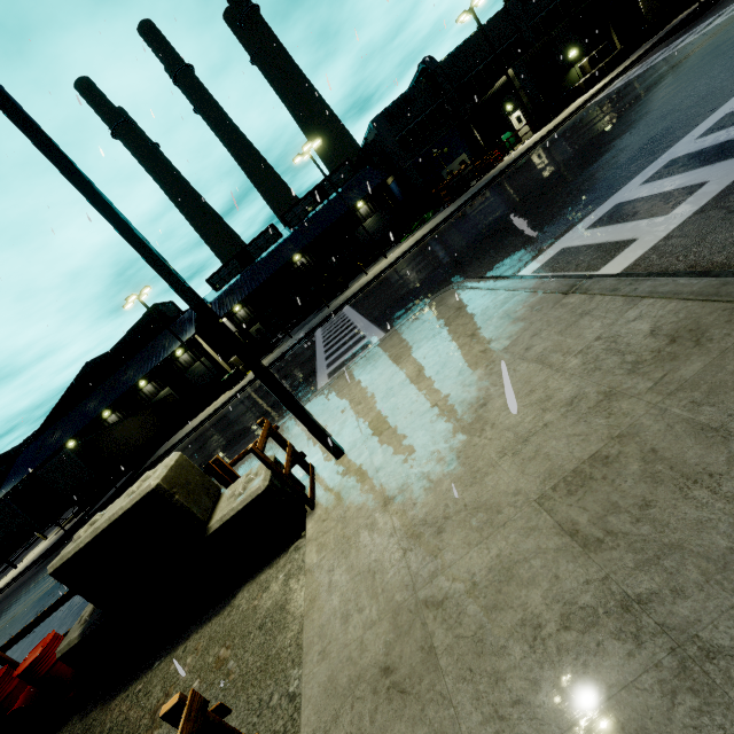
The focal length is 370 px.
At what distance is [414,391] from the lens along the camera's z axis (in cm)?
623

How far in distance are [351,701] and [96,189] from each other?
246 inches

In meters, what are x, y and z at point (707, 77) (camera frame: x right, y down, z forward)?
(9.75, -8.30, 10.52)

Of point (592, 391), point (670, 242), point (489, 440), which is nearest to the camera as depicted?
point (592, 391)

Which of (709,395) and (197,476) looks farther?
(197,476)

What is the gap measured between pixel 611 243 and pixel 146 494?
27.0 feet

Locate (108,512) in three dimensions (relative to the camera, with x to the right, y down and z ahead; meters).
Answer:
(-3.71, 2.08, 5.27)

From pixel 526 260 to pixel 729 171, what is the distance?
3.44 m

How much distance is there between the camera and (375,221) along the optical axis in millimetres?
43531

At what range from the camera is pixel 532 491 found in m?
3.10

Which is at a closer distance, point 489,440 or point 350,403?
point 489,440

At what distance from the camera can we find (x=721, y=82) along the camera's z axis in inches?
366

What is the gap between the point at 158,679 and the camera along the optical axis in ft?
15.8

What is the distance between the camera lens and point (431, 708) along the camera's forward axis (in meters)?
2.33

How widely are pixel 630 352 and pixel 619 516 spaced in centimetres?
184

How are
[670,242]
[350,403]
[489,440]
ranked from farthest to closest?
[350,403] > [670,242] > [489,440]

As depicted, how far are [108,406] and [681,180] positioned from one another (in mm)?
38744

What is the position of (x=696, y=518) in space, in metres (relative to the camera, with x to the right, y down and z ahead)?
(1.97, 0.91, 2.19)

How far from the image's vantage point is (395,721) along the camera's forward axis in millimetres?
2406

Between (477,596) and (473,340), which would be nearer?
(477,596)

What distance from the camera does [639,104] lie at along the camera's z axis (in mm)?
13617

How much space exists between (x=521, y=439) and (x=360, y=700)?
253cm

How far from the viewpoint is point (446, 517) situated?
3510 mm
